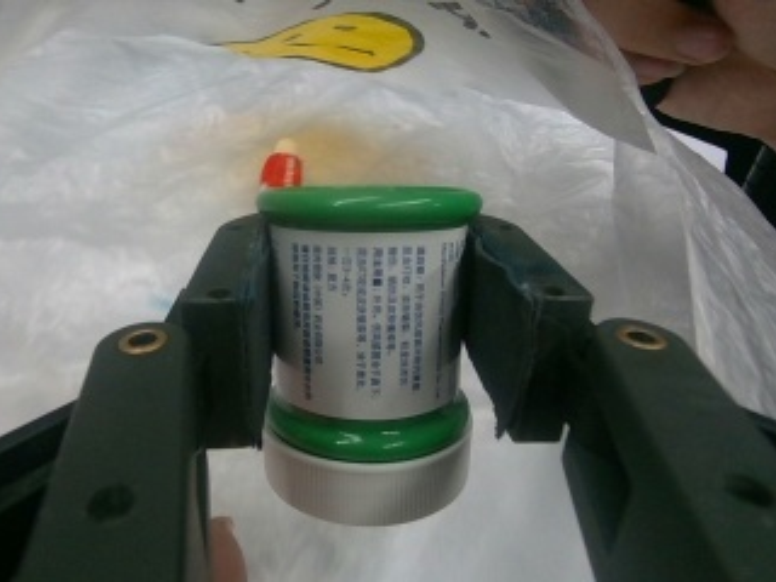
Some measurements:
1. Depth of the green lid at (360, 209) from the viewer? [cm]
7.3 cm
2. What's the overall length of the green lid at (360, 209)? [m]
0.034 m
